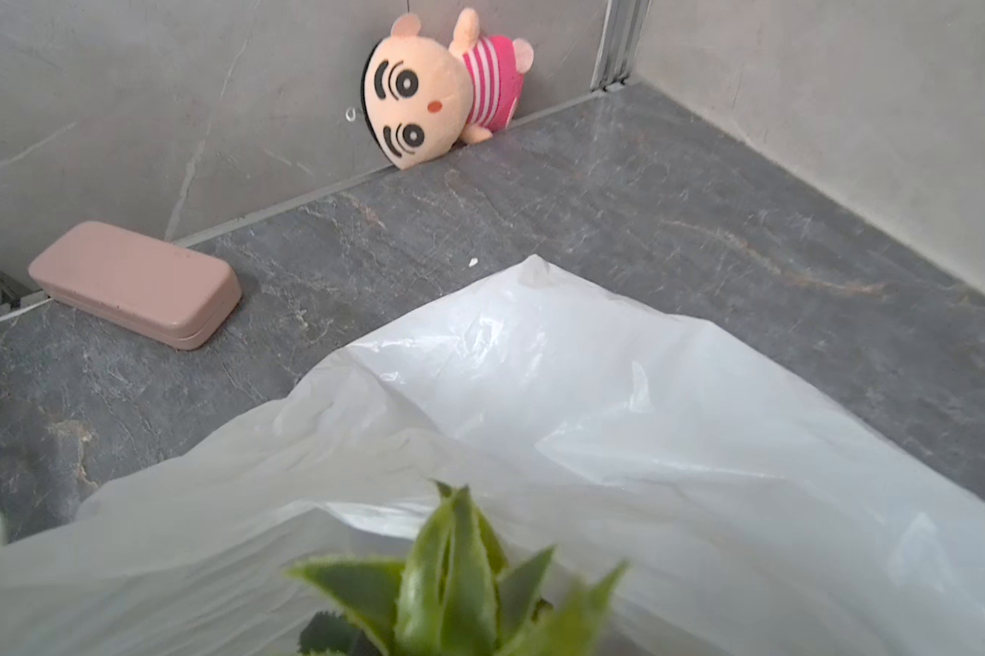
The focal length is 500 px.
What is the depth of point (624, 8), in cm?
59.1
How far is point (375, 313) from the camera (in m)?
0.403
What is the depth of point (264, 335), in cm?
39.4
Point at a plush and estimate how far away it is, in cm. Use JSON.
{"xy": [441, 96], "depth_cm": 48.0}
